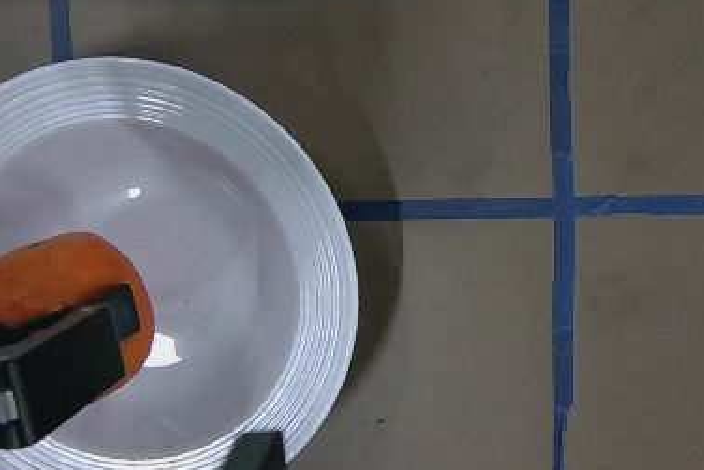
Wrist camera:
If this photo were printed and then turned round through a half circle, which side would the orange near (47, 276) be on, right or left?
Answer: right
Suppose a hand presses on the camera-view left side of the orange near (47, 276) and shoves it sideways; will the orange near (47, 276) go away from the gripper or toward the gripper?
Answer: toward the gripper
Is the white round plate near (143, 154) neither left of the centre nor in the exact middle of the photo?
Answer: no
